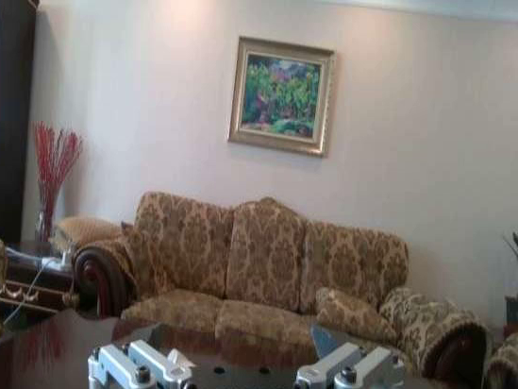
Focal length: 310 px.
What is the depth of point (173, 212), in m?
2.29
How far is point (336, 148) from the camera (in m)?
2.47
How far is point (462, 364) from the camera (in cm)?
155.5
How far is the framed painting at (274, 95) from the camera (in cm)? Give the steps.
Physical size: about 76.4 cm
Edge pixels: (234, 91), (329, 101)
Size in the image = sqrt((329 - 234)^2 + (101 - 91)^2) = 96 px
Distance from the camera = focal length * physical size / size in the image = 310 * 76.4 / 96 = 246.7 cm
